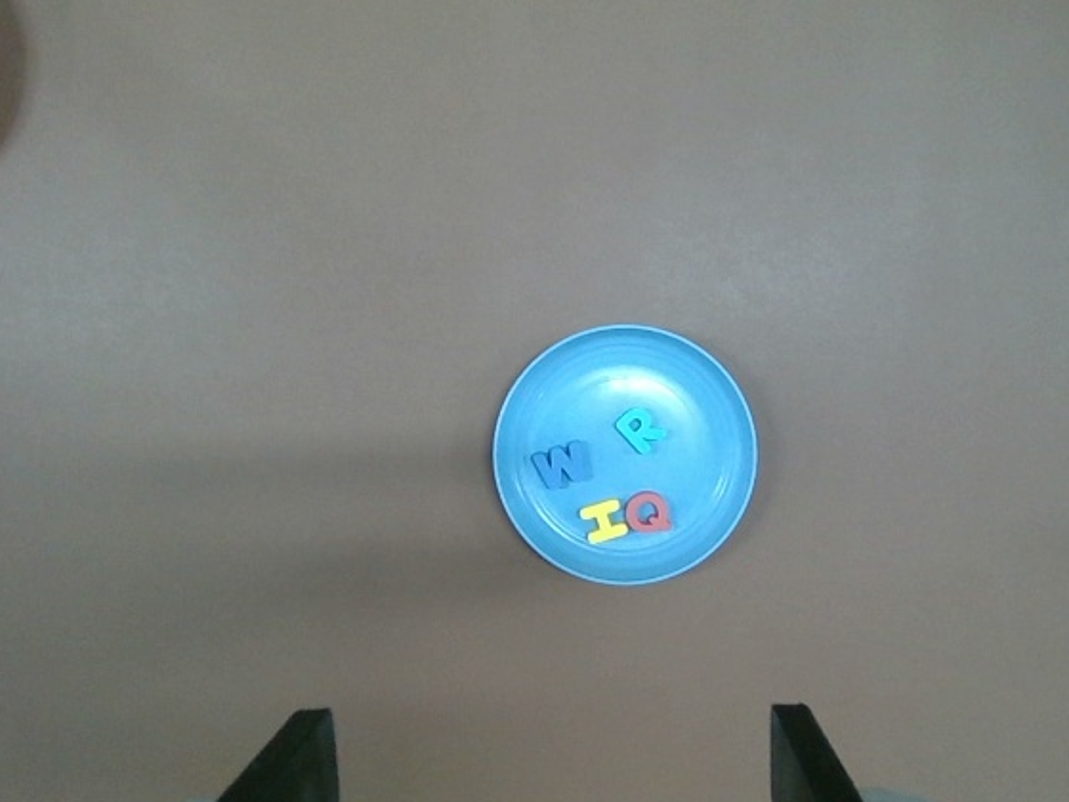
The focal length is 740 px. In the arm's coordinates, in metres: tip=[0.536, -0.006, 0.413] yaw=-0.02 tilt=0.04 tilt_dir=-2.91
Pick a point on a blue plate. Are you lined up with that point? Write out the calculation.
Blue plate: at (627, 434)
Going straight down, the gripper lands at: (605, 457)
Gap right in the image ~ 0.017 m
Gap up in the image ~ 0.018 m
Image right, in the arm's axes = (cos(yaw), sin(yaw)) = (cos(-0.02), sin(-0.02)) = (1.000, -0.020)
Image up, in the arm's axes = (-sin(yaw), cos(yaw)) = (0.020, 1.000)
Move = gap right * image right + gap up * image up = 0.017 * (1.000, -0.020) + 0.018 * (0.020, 1.000) = (0.017, 0.018) m
Goal = tip + move = (0.536, -0.006) + (0.017, 0.018) = (0.553, 0.012) m
Length of the move = sqrt(0.017**2 + 0.018**2) = 0.025 m
Lined up (within 0.02 m)? 0.025 >= 0.02, so no
